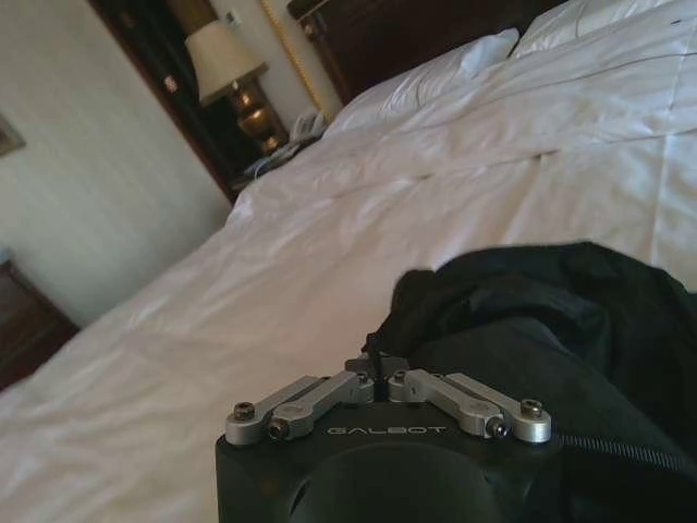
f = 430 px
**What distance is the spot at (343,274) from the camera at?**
78 cm

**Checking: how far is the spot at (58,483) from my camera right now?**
68 cm

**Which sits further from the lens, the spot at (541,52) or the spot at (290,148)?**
the spot at (290,148)

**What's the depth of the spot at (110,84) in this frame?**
318 cm

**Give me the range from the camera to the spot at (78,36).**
305 cm

